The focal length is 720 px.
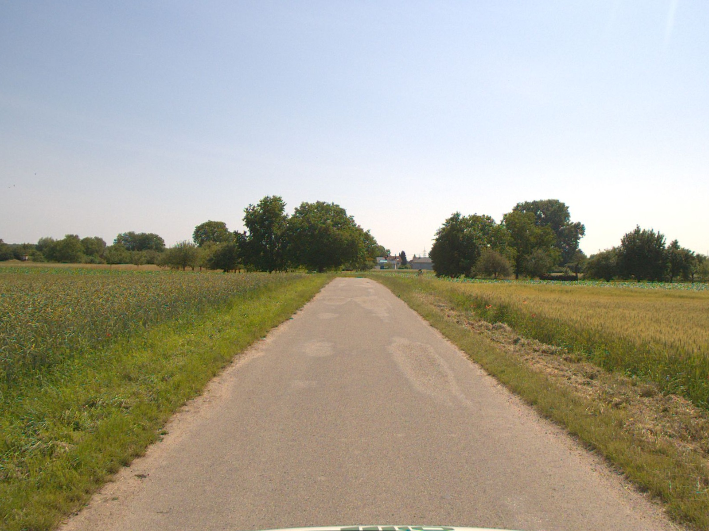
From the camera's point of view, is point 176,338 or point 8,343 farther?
point 176,338

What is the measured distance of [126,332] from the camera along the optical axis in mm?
11305

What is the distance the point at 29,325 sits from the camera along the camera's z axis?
9.05m

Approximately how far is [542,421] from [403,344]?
246 inches

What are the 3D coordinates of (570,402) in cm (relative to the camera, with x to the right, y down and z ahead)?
(229, 139, 759)

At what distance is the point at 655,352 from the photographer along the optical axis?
30.2 feet

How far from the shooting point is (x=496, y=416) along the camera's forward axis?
24.4 feet

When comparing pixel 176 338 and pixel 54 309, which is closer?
pixel 54 309

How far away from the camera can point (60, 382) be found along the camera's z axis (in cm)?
791

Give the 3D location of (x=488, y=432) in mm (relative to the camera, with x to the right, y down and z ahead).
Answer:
(1260, 1494, 6693)

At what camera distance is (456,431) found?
6.80 meters

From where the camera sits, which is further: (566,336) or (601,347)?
(566,336)

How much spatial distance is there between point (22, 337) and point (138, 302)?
5316 mm

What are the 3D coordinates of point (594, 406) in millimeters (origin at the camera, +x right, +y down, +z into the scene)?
(2421, 1357, 7215)

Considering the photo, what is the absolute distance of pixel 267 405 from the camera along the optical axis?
783cm

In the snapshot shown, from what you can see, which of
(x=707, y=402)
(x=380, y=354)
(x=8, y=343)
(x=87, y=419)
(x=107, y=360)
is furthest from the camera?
(x=380, y=354)

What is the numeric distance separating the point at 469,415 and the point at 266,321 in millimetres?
9732

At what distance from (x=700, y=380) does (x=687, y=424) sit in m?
1.63

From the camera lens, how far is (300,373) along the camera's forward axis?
1002 centimetres

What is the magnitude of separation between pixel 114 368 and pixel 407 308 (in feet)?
53.0

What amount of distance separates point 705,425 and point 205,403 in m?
5.08

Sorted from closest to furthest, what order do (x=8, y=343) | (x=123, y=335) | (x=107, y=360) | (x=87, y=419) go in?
(x=87, y=419) < (x=8, y=343) < (x=107, y=360) < (x=123, y=335)

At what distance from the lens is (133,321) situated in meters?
11.7
